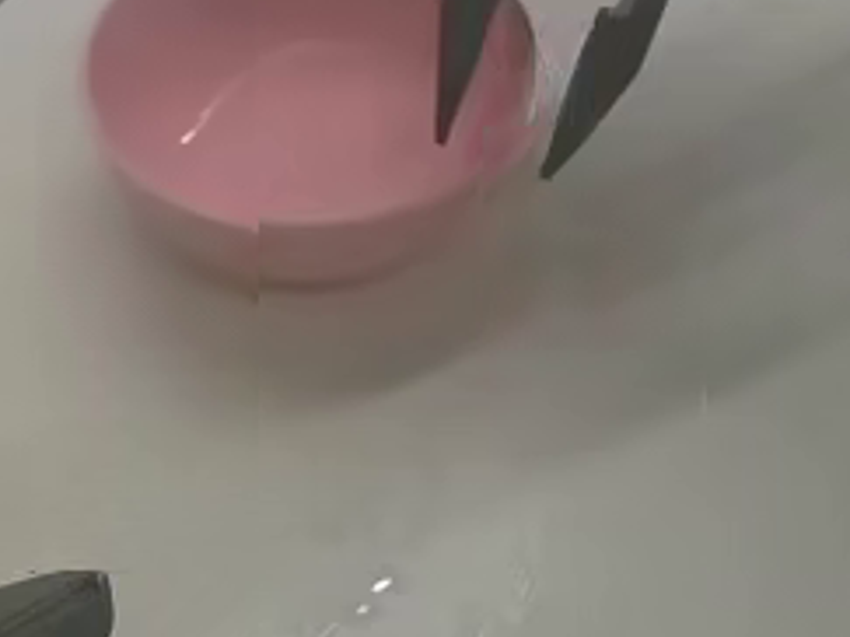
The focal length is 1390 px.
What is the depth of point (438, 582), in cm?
36.7
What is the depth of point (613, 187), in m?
0.430
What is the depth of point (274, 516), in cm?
37.6
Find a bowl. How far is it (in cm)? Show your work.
Pixel: (260, 71)
Opposite edges: (92, 99), (536, 99)
Apparent size = 536 - 92 = 444 px
Actual size ≈ 12.9 cm
Distance from the camera = focal length · actual size / apparent size = 1390 · 12.9 / 444 = 40.4 cm
